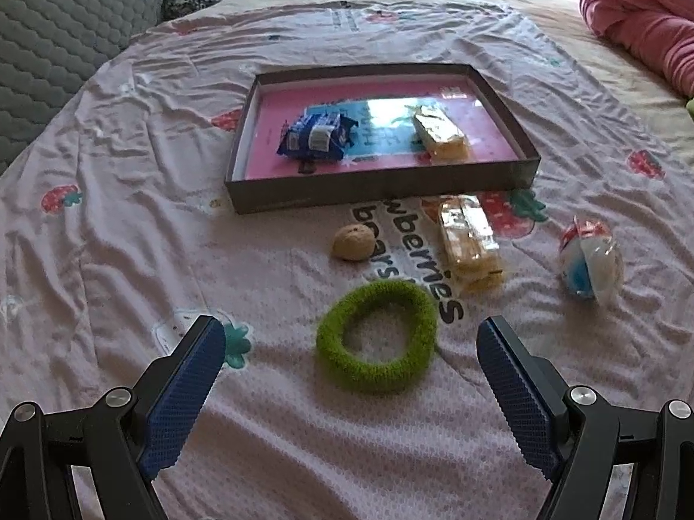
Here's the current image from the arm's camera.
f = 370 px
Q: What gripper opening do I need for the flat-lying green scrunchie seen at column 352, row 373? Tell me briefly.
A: Probably around 7 cm.
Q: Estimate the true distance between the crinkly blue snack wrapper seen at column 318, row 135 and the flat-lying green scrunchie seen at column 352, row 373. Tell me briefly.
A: I get 24 cm.
